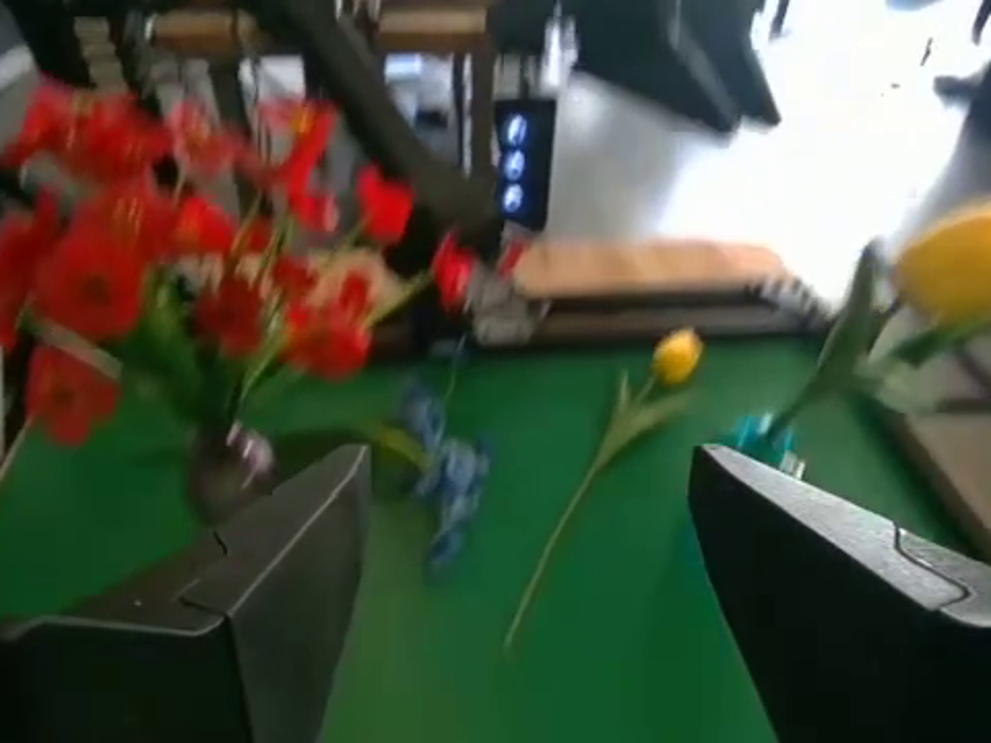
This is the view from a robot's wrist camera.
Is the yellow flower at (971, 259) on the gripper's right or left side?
Hmm, right.

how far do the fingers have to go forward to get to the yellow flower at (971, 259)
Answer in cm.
It's 12.2 cm.

